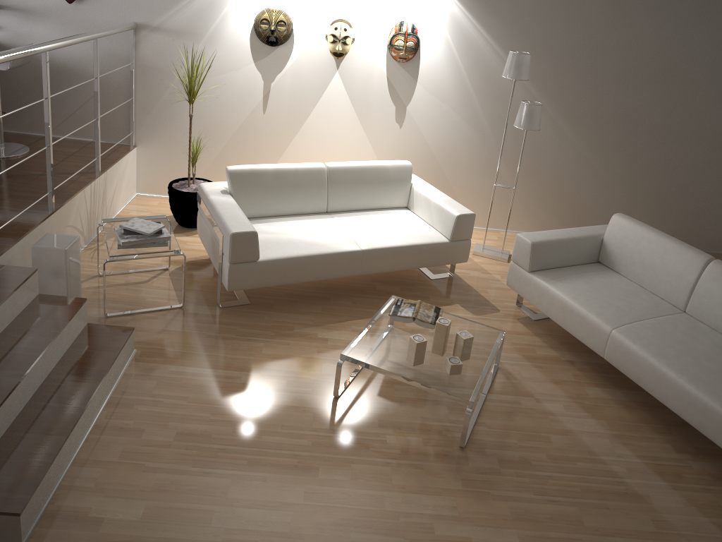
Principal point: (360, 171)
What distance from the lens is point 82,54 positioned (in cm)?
514

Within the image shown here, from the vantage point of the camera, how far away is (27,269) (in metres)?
3.19

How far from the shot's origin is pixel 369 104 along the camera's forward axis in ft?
17.4

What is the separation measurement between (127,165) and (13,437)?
2972mm

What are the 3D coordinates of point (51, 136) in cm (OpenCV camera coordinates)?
(-190, -22, 379)

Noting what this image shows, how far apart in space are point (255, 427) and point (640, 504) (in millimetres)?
1772

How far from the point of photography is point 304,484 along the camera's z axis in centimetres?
264

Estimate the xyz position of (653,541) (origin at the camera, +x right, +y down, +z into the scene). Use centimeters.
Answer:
(121, 153, 256)

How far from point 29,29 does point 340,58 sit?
2559 mm

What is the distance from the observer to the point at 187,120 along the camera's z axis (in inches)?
210

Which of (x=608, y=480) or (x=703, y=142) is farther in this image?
(x=703, y=142)

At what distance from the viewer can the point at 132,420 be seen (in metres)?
2.87

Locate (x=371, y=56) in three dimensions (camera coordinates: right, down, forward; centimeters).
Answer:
(9, -97, 518)

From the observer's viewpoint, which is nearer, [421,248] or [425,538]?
[425,538]

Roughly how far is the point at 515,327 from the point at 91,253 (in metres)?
2.98

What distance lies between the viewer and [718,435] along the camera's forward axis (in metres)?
2.88

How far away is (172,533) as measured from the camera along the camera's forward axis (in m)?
2.34

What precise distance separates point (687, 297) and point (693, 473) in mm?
1051

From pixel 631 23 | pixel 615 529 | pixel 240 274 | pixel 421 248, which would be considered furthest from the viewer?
pixel 631 23

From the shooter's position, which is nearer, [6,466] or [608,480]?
[6,466]

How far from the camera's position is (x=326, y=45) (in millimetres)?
5143

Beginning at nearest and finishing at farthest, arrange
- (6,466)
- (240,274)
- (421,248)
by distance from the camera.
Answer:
(6,466), (240,274), (421,248)

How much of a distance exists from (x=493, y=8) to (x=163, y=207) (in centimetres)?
324
